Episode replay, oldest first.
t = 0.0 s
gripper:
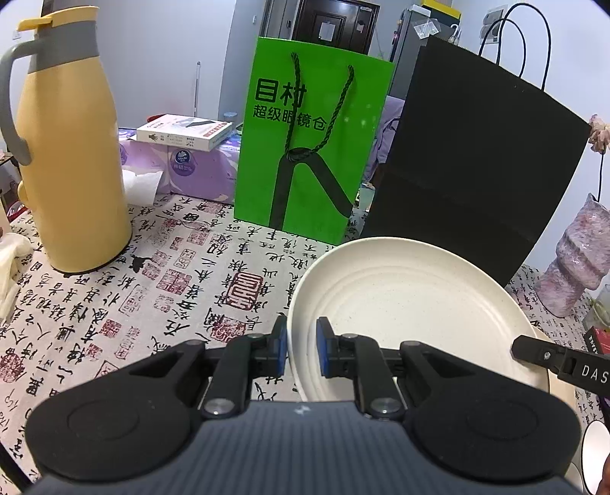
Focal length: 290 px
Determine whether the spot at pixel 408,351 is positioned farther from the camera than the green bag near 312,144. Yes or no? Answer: no
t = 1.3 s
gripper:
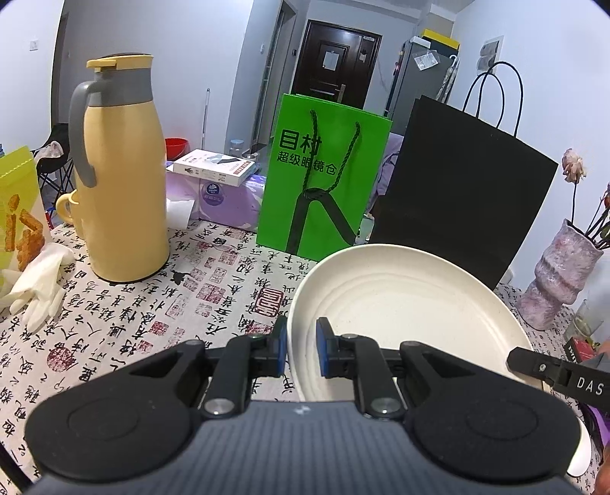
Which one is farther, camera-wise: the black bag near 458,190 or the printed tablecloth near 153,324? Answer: The black bag is further.
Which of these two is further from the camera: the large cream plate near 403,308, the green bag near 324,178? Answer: It would be the green bag.
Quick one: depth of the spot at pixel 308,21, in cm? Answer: Close to 358.2 cm.
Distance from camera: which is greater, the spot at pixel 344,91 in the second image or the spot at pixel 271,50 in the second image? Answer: The spot at pixel 344,91 in the second image lies farther out.
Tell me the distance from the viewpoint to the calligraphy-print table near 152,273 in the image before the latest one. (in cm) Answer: It's about 32.2 cm away.
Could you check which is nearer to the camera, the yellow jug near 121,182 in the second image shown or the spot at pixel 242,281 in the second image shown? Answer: The nearer one is the yellow jug near 121,182 in the second image shown.
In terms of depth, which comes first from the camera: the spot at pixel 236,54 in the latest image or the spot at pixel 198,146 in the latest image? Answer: The spot at pixel 236,54 in the latest image is closer to the camera.
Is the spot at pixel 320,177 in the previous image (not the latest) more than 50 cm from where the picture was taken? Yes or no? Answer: no
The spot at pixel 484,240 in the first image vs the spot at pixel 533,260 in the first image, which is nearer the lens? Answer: The spot at pixel 484,240 in the first image.
